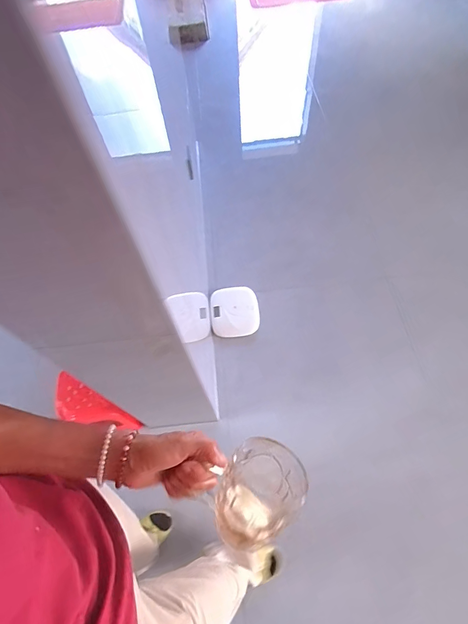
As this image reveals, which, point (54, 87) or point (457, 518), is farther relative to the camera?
point (457, 518)

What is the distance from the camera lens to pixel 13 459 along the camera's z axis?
12.77 inches

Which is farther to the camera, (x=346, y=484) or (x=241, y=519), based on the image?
(x=346, y=484)

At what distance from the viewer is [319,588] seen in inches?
42.78

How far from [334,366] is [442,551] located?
2.188ft

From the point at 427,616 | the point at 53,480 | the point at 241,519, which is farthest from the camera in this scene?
the point at 427,616

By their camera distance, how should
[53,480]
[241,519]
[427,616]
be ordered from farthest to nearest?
[427,616], [53,480], [241,519]

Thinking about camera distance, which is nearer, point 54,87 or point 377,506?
point 54,87

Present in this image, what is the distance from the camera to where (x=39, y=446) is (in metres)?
0.33

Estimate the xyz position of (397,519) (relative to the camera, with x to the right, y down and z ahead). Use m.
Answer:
(0.551, 0.699, 1.142)

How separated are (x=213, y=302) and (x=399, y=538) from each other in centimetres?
107.0

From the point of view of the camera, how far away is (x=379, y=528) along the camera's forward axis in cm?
114.2

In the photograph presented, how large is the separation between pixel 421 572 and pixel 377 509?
0.665 feet

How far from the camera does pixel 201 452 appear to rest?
1.117ft

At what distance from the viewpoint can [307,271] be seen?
1909 millimetres

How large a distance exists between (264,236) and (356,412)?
1037 mm

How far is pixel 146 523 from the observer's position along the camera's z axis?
3.597 feet

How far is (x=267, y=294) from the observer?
1.50m

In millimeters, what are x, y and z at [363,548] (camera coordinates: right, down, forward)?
(429, 782, 1123)

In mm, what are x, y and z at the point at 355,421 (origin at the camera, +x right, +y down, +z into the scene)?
(459, 417, 1287)

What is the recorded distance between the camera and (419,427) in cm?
125.5

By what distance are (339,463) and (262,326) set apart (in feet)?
1.94

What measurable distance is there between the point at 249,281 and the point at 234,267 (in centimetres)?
11.1
